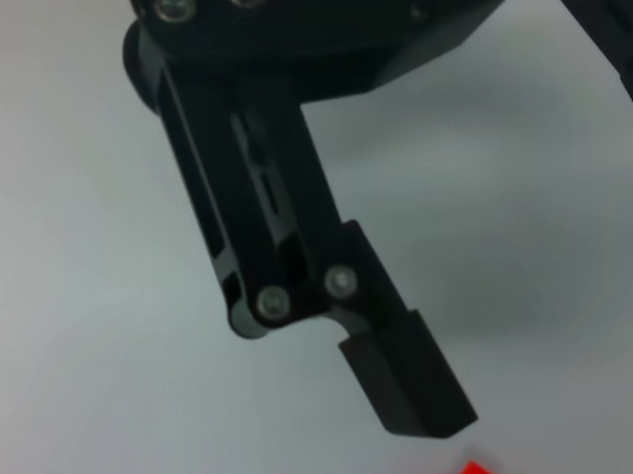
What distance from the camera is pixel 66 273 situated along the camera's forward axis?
23.9 cm

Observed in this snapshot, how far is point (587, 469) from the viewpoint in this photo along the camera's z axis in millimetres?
209

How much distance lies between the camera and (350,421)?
215 millimetres

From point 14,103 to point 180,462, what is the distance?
5.31 inches

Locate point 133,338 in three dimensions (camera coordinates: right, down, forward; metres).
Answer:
(-0.050, 0.027, 0.227)

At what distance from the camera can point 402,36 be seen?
0.126 meters

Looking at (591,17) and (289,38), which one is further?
(591,17)

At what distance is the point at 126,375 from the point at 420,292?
0.084 m

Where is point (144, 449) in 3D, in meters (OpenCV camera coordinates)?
(-0.043, 0.053, 0.210)

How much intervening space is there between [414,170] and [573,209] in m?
0.049

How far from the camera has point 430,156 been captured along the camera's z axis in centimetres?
26.5

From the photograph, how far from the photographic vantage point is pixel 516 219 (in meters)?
0.252

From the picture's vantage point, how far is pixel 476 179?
261mm

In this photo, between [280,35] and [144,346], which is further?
[144,346]

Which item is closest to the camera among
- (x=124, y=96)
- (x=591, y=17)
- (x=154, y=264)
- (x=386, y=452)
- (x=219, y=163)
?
(x=219, y=163)

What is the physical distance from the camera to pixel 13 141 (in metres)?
0.266

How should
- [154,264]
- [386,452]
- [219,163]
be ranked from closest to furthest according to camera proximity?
[219,163]
[386,452]
[154,264]

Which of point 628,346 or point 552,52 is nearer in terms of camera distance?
point 628,346

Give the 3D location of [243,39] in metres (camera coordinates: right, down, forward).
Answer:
(-0.010, -0.028, 0.119)

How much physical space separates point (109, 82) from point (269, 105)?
172 millimetres

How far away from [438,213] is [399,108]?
43 millimetres

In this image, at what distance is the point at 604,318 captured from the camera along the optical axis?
0.766 ft

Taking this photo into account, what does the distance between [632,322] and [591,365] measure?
19 millimetres
